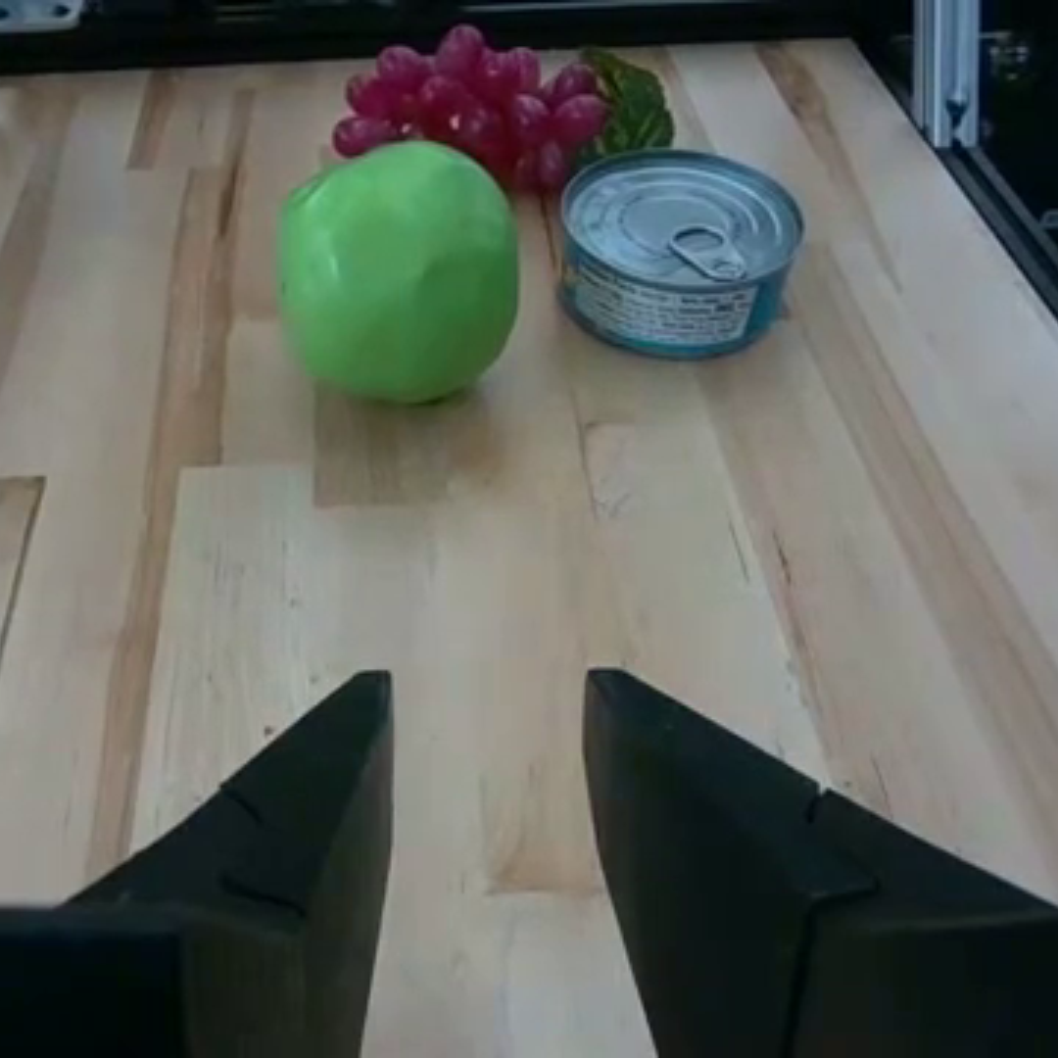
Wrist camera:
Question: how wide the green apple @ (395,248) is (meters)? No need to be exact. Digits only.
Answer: 0.07

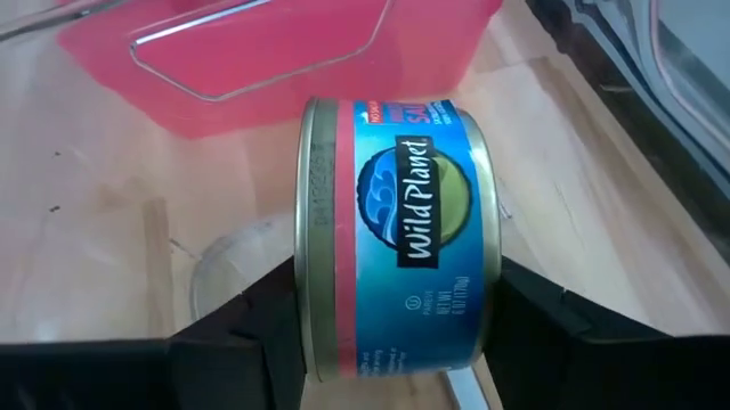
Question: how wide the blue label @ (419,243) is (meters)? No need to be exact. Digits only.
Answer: 0.03

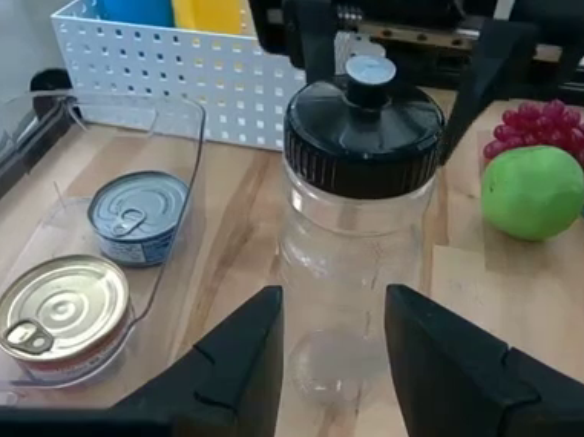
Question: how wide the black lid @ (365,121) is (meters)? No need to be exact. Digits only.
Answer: 0.06

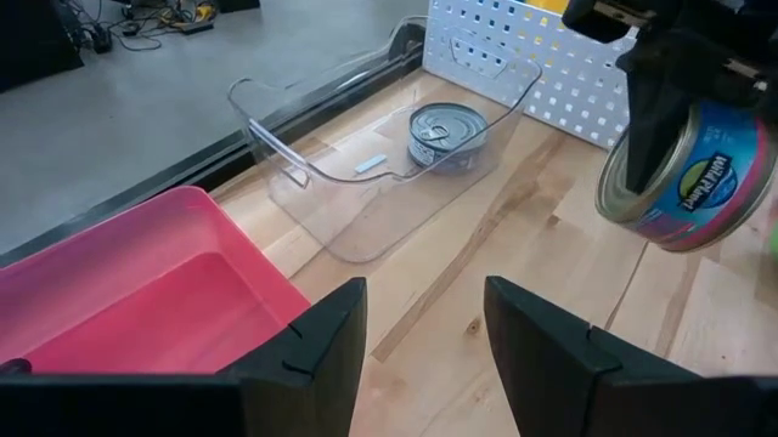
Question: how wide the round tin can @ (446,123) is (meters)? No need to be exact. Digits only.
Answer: 0.07

